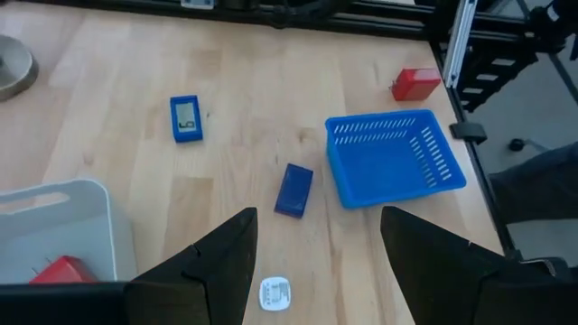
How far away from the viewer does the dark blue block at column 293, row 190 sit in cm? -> About 35.3 cm.
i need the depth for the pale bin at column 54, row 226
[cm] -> About 30.2 cm.
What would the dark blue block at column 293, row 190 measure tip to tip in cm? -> About 6.3 cm.
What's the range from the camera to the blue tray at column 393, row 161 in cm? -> About 40.9 cm.
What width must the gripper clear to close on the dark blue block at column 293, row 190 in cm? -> About 3.4 cm.
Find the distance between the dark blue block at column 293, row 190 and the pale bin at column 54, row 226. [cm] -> About 25.8 cm.
